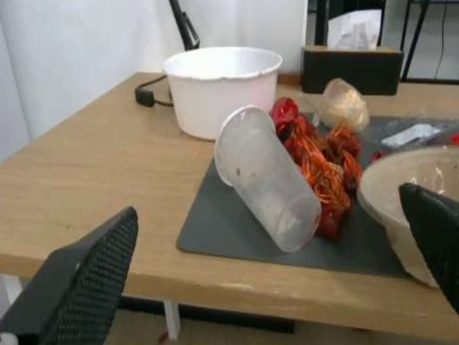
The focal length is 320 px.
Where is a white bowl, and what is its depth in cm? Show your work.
Location: (214, 81)
Edge pixels: (173, 102), (276, 74)
Size in pixels = √((276 - 173)² + (102 - 74)²) = 107 px
Actual size ≈ 18.2 cm
Distance = focal length × actual size / size in pixels = 320 × 18.2 / 107 = 54.4 cm
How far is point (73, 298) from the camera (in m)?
0.081
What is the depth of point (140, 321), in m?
1.242
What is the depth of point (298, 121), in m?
0.488
